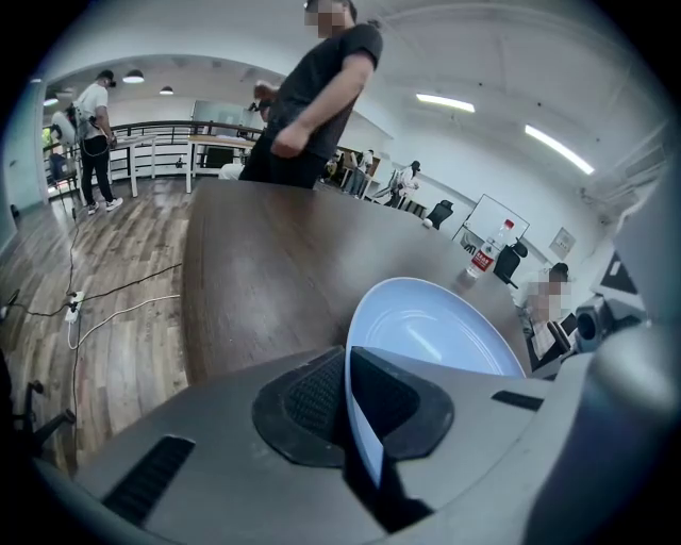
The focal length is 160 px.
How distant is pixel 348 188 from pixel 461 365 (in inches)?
200.74

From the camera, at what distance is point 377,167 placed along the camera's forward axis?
461.9cm

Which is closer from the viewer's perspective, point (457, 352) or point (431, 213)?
point (457, 352)

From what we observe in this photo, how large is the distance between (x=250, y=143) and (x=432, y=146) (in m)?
4.198

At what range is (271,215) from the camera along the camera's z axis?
0.879 feet

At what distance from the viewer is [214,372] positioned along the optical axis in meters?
0.078

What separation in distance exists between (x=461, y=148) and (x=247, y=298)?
4923 mm

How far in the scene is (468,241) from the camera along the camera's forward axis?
276.1cm

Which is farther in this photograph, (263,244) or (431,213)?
(431,213)

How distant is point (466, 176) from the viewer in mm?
2872

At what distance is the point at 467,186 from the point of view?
2912 mm

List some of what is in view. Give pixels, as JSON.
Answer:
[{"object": "person", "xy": [319, 96]}]

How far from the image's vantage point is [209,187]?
26.8 centimetres

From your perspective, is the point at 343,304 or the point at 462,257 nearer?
the point at 343,304

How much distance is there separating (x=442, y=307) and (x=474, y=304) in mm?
215

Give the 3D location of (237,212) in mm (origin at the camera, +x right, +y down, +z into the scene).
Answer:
(-179, -97, 235)

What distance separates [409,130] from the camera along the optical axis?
3.582 m

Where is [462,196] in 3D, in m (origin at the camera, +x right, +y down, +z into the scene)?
(2.771, -1.720, 3.058)
